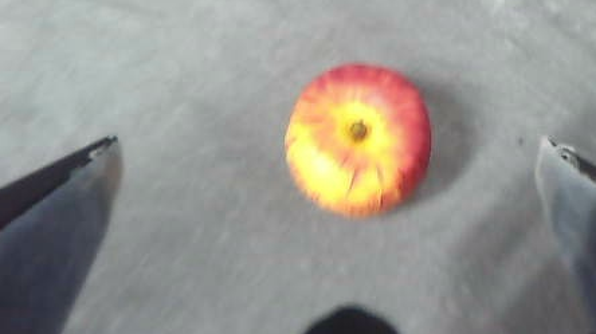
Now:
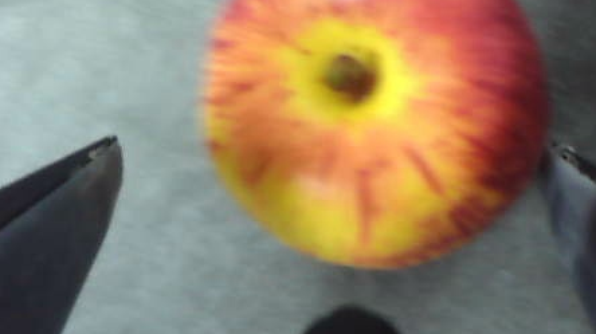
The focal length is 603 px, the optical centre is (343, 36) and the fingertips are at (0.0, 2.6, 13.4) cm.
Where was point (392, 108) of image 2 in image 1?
[373, 148]
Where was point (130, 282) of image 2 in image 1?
[180, 195]
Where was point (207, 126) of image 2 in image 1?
[294, 131]
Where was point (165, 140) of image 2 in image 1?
[220, 125]
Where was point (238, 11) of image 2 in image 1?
[321, 87]
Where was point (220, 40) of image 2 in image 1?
[309, 97]
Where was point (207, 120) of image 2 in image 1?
[295, 129]
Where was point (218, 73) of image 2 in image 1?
[306, 111]
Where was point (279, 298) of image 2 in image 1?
[265, 223]
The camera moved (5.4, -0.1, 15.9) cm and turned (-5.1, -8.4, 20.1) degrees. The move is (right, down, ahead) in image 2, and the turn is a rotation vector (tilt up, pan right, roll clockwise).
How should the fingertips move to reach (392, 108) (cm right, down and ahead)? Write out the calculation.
Same point in image 1: (373, 148)
Lens distortion: small
Corrected for the turn = (373, 148) rotated by (5.1, 8.4, -20.1) degrees = (488, 63)
Parallax in x = 488 - 392 = 96 px
Pixels from centre = 488 - 343 = 145 px
Depth = (focal length * move right - pixels from centre * move ahead) / parallax = (603 * 5.4 - 145 * 15.9) / 96 = (3256.2 - 2305.5) / 96 = 950.7 / 96 = 9.9 cm
Right of the camera = (x - centre x) * depth / focal length = (392 - 343) * 9.9 / 603 = 0.8 cm
Down from the camera = (y - centre y) * depth / focal length = (108 - 36) * 9.9 / 603 = 1.2 cm
From the fingertips = (right, down, depth) - fingertips = (0.8, 1.2, 9.9) - (0.0, 2.6, 13.4) = (0.8, -1.4, -3.5) cm
Between the fingers? no
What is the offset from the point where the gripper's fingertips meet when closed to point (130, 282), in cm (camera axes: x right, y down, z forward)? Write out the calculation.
Same point in image 1: (180, 195)
Lens distortion: small
Corrected for the turn = (180, 195) rotated by (5.1, 8.4, -20.1) degrees = (325, 166)
Parallax in x = 325 - 130 = 195 px
Pixels from centre = 325 - 343 = -18 px
Depth = (focal length * move right - pixels from centre * move ahead) / parallax = (603 * 5.4 - (-18) * 15.9) / 195 = (3256.2 - (-286.2)) / 195 = 3542.4 / 195 = 18.2 cm
Right of the camera = (x - centre x) * depth / focal length = (130 - 343) * 18.2 / 603 = -6.4 cm
Down from the camera = (y - centre y) * depth / focal length = (282 - 36) * 18.2 / 603 = 7.4 cm
From the fingertips = (right, down, depth) - fingertips = (-6.4, 7.4, 18.2) - (0.0, 2.6, 13.4) = (-6.4, 4.8, 4.8) cm
Between the fingers? no
